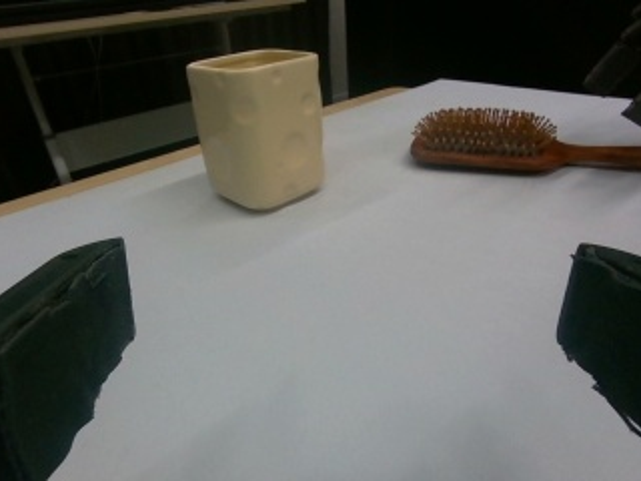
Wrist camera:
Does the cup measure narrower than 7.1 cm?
No
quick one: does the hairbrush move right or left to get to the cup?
left
